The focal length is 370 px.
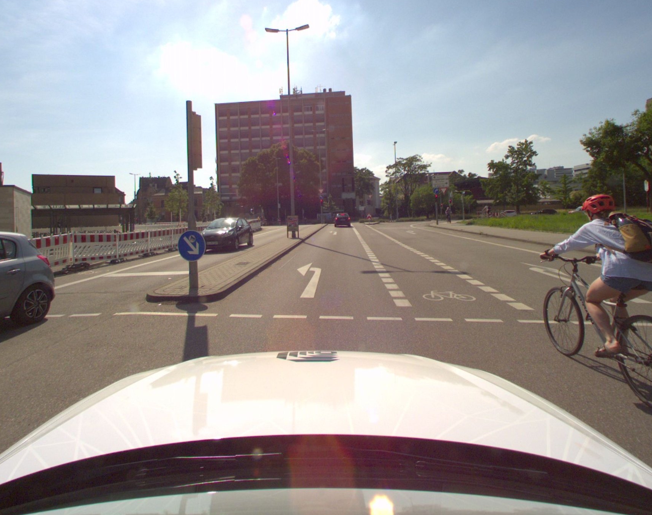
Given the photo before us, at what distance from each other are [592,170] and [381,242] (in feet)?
263

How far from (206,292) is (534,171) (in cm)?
8274

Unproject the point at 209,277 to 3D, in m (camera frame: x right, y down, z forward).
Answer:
(-2.52, 0.42, 7.93)

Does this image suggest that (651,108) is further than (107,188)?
No

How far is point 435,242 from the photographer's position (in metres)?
18.7

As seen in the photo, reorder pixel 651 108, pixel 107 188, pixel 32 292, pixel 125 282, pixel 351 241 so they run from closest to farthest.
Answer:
1. pixel 32 292
2. pixel 125 282
3. pixel 351 241
4. pixel 651 108
5. pixel 107 188

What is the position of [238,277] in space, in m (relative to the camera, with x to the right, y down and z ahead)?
(-1.94, 0.43, 8.08)

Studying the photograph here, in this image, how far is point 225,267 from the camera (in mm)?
9585

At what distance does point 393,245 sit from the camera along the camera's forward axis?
56.8 ft

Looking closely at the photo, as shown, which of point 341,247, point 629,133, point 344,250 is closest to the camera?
point 344,250

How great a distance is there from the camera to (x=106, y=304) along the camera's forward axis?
253 inches

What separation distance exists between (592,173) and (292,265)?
88.5m

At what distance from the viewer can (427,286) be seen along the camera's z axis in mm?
7814

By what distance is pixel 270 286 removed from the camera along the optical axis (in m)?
7.77

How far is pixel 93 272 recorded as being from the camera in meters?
10.9

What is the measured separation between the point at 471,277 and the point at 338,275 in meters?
3.05

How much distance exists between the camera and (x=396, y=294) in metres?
7.09

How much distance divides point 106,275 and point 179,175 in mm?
24537

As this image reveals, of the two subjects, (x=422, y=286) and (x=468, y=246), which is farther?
(x=468, y=246)

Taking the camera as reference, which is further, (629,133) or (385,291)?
(629,133)

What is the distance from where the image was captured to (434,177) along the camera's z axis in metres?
38.8

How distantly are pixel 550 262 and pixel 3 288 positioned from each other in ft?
22.2

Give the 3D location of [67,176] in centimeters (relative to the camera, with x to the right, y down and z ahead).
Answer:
(-3256, -999, 4333)
